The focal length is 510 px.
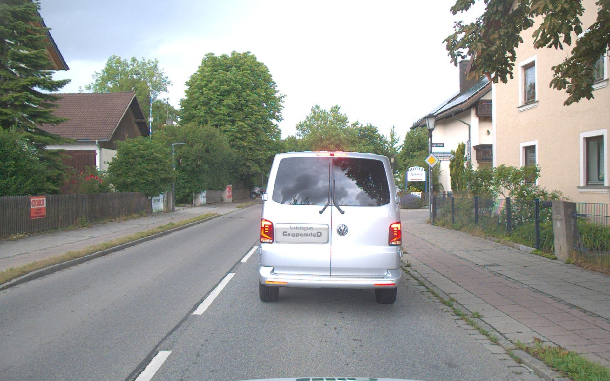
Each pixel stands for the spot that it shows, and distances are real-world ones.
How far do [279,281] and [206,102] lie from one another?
4444 cm

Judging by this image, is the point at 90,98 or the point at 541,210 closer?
the point at 541,210

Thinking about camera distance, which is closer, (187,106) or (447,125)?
(447,125)

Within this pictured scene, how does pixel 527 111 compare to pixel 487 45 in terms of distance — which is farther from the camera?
pixel 527 111

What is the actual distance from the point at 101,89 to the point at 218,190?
1373 centimetres

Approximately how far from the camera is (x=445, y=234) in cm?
1568

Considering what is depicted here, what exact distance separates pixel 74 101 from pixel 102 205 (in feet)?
90.1

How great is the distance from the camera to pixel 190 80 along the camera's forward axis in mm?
50979

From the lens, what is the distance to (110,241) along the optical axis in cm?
1293

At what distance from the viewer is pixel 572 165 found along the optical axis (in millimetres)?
15743

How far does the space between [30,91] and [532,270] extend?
51.6 ft

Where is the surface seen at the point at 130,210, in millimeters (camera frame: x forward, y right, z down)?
(22437, -7856, 948)

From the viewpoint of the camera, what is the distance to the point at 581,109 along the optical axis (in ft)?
50.0

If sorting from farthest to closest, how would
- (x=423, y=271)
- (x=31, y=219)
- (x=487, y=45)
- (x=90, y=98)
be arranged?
(x=90, y=98)
(x=31, y=219)
(x=423, y=271)
(x=487, y=45)

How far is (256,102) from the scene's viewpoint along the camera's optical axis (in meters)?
50.4

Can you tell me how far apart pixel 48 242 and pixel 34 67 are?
6.76 metres

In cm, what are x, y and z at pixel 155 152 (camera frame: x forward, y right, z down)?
(2506, -755, -163)

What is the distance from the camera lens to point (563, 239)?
10.1 m

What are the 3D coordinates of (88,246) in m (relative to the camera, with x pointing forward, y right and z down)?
(11.95, -5.15, 1.32)

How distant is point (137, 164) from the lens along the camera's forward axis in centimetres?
2428

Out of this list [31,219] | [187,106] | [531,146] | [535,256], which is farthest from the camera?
[187,106]

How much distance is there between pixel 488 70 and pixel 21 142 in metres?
13.2

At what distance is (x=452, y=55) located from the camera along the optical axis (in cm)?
680
